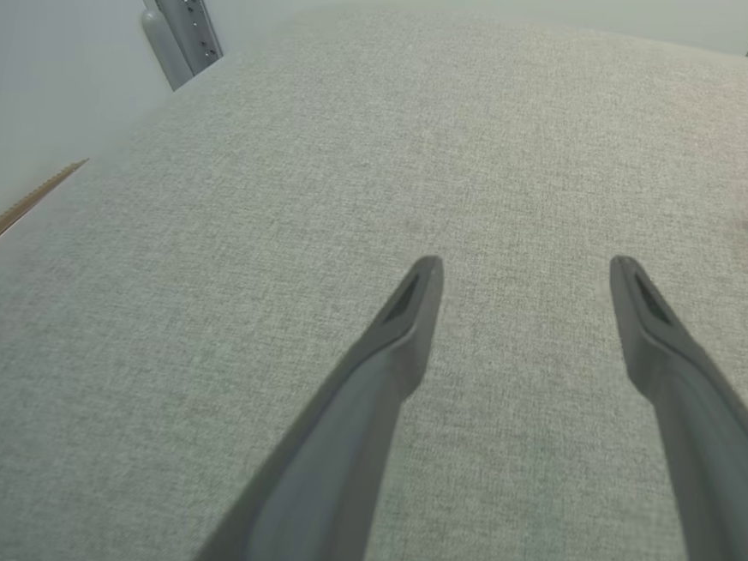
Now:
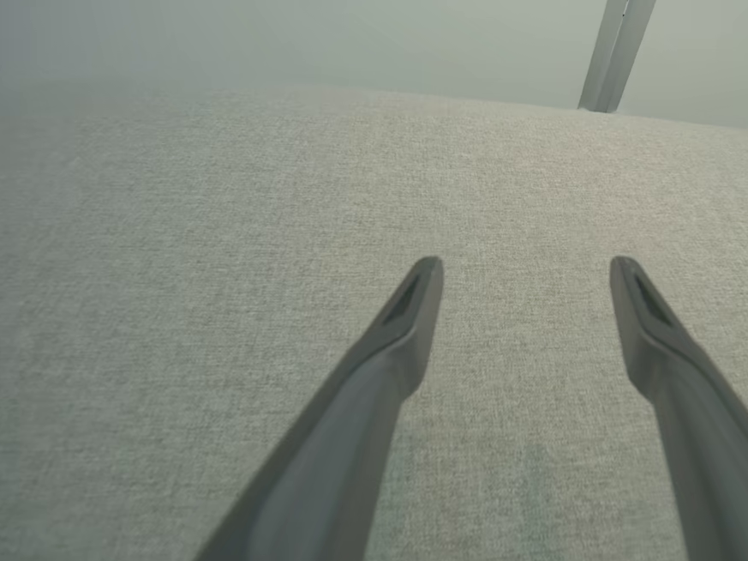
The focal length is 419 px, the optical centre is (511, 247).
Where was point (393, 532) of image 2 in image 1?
[674, 264]
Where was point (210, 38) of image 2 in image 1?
out of view
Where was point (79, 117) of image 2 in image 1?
[397, 22]
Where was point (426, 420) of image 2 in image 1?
[686, 216]
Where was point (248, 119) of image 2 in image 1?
[513, 34]
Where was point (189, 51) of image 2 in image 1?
out of view
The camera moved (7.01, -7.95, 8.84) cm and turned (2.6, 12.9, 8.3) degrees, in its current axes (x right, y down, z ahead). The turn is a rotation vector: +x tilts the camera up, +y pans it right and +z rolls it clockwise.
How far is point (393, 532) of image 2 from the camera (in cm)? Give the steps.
Same point in image 1: (674, 264)
Lens distortion: small
Without the rotation = (674, 264) rotated by (-2.6, -12.9, -8.3) degrees = (575, 266)
Disparity in y = 266 - 532 = -266 px
Pixels from centre = 266 - 247 = 19 px
Depth = (focal length * move down - pixels from centre * move ahead) / disparity = (419 * (-7.95) - 19 * 8.84) / (-266) = (-3331.05 - 167.96) / (-266) = -3499.01 / (-266) = 13.2 cm
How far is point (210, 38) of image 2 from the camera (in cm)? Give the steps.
Same point in image 1: out of view, so can't triangulate
Estimated depth ≈ 55.1 cm
